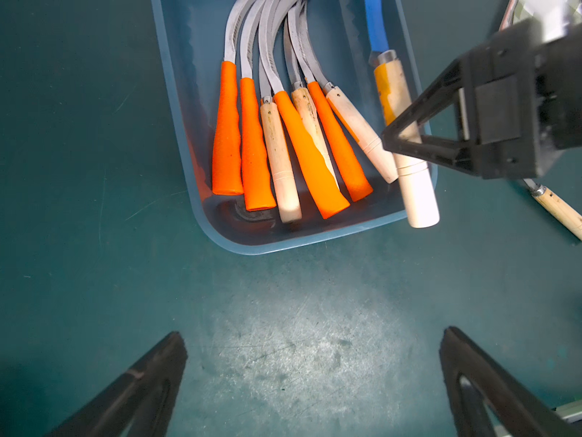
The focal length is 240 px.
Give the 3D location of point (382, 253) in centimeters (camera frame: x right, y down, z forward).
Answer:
(12.0, 4.2, 31.4)

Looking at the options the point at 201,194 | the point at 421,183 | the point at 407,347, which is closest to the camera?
the point at 421,183

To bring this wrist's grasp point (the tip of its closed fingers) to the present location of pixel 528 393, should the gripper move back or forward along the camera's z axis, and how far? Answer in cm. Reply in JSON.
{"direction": "back", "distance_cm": 3.2}

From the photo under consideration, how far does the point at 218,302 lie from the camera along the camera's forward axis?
276mm

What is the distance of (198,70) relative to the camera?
0.287 metres

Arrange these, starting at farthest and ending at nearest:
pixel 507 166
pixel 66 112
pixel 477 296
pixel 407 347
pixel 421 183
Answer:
pixel 477 296, pixel 407 347, pixel 66 112, pixel 421 183, pixel 507 166

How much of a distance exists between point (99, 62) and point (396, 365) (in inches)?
18.72

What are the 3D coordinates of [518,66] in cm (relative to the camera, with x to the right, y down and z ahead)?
(11.4, -7.1, 11.3)

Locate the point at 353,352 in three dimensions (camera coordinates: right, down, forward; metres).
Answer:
(0.076, 0.153, 0.297)

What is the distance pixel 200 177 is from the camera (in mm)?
235

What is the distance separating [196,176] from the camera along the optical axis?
220 millimetres

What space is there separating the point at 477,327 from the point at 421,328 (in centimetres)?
9.1

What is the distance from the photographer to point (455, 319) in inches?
12.77

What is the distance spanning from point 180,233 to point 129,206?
0.058 meters

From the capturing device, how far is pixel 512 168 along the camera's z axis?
121 millimetres

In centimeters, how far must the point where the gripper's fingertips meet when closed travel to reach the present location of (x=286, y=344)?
20.8

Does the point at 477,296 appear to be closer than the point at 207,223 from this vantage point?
No

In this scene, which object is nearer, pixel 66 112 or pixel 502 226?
pixel 66 112

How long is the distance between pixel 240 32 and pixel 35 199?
0.277 meters

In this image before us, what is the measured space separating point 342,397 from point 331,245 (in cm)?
16.9

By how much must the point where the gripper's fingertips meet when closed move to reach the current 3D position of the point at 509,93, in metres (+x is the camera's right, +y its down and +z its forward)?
(0.107, -0.109, 0.022)

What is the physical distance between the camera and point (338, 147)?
0.972 feet

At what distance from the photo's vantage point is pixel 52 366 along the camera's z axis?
0.813 ft

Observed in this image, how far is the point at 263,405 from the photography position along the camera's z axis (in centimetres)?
27.6

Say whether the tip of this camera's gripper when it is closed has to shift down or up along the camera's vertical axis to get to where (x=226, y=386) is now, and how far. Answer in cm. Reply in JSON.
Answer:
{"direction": "down", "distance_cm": 12.1}

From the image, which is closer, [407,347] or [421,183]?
[421,183]

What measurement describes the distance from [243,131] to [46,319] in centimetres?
25.9
